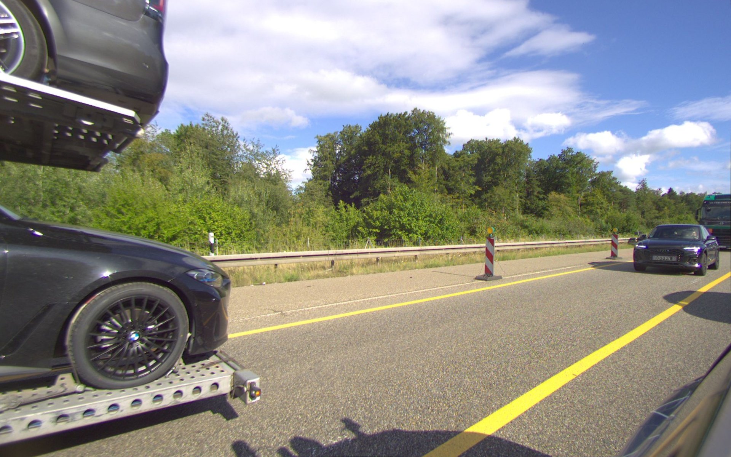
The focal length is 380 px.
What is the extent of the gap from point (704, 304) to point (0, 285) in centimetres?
1014

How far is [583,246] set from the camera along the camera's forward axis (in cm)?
2361

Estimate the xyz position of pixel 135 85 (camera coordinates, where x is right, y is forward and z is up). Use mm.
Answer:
(-1449, 2434, 862)

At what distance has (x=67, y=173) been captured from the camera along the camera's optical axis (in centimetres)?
2046

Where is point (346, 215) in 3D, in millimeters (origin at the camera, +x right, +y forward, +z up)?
(-1059, 28977, 645)

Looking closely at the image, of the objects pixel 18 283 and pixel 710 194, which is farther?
pixel 710 194

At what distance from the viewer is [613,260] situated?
16584 mm

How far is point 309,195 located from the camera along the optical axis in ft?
257

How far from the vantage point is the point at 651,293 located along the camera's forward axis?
8.41 metres

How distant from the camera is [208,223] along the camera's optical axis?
56.8ft

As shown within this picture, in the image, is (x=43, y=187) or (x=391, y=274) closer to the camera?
(x=391, y=274)

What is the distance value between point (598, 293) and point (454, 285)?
3.17 meters

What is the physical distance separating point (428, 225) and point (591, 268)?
12740 mm

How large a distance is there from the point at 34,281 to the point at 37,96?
0.96m

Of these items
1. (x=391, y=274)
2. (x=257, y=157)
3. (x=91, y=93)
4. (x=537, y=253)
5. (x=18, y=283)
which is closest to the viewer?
(x=18, y=283)

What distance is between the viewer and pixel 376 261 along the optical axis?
13.6 meters

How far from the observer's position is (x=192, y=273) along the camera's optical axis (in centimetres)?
959

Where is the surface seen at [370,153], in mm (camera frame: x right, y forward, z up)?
(1998, 75542, 13590)

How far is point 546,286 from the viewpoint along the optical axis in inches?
373

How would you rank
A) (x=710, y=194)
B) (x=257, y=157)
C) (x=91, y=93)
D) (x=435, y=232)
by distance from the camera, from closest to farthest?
(x=91, y=93)
(x=435, y=232)
(x=710, y=194)
(x=257, y=157)

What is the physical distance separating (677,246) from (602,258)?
227 inches

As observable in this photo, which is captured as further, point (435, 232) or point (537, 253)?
point (435, 232)

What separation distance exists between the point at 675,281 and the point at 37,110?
44.7 ft
